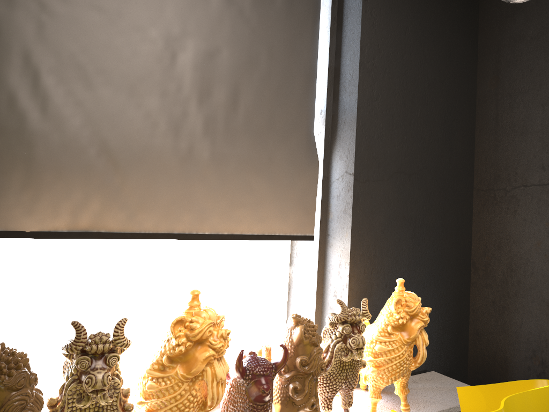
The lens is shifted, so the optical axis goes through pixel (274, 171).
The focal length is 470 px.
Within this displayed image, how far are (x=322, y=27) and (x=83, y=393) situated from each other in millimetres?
2319

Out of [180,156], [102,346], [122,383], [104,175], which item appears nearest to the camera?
[102,346]

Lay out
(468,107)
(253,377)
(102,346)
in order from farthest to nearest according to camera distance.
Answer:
(468,107), (253,377), (102,346)

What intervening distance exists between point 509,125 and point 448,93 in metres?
0.44

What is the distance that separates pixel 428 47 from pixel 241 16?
1256mm

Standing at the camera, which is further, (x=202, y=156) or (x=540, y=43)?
(x=540, y=43)

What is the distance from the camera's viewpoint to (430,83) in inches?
119

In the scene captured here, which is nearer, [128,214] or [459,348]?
[128,214]

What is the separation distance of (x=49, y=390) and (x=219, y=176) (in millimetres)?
1280

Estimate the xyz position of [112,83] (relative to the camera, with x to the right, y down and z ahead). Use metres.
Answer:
(-0.73, -0.40, 2.14)

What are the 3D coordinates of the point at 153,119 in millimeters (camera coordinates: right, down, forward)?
(-571, -244, 2241)

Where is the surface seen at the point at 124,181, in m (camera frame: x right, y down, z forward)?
(-0.68, 0.05, 2.16)

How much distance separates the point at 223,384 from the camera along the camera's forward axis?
5.41ft

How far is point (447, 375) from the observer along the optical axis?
10.0 ft

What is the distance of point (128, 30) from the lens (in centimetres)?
219

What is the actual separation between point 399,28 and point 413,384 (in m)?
2.08

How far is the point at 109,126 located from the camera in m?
2.12

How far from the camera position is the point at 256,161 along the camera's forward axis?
8.34 feet

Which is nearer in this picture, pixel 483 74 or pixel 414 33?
pixel 414 33

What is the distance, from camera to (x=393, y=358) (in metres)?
2.15

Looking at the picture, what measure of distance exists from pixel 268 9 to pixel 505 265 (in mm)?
2150

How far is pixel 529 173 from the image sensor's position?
2937 millimetres

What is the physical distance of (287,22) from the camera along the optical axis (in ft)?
8.82
